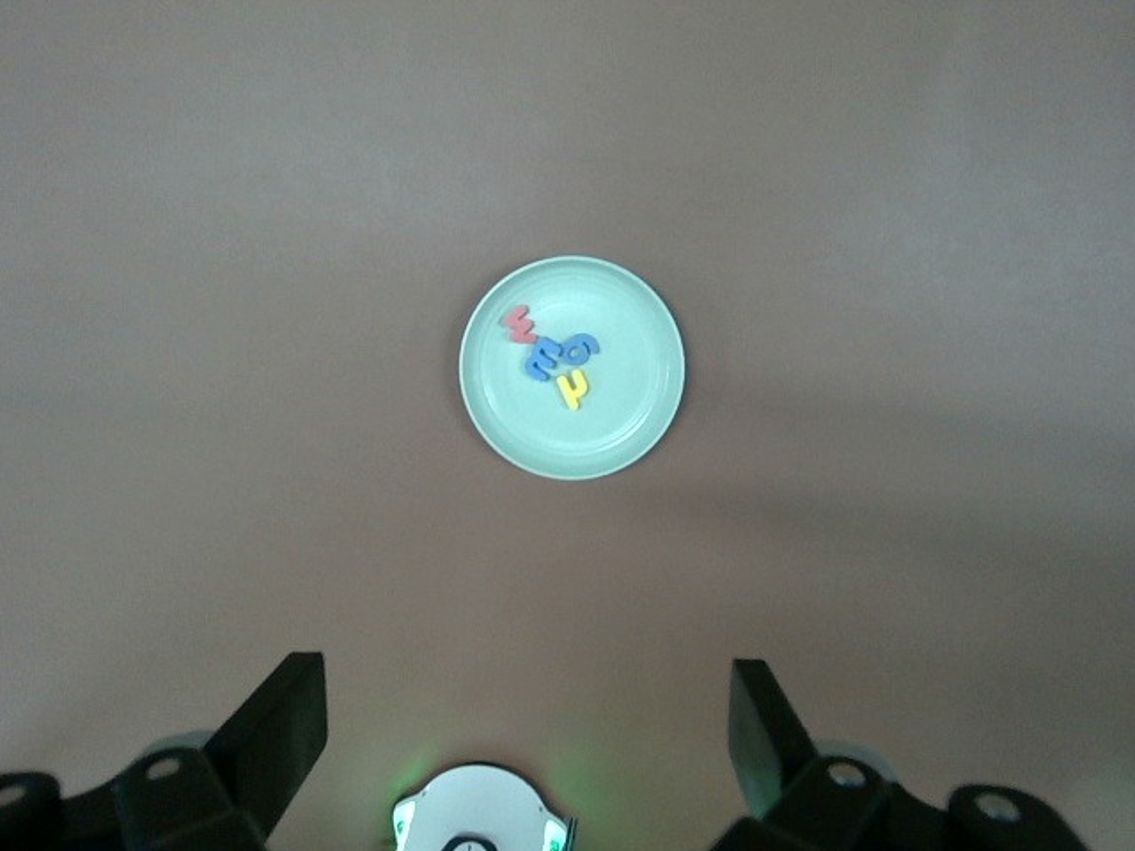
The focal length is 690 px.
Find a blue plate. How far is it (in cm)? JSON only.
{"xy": [573, 362], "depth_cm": 62.3}
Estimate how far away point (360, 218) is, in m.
0.61
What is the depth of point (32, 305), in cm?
62.8
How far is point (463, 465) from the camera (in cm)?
65.7
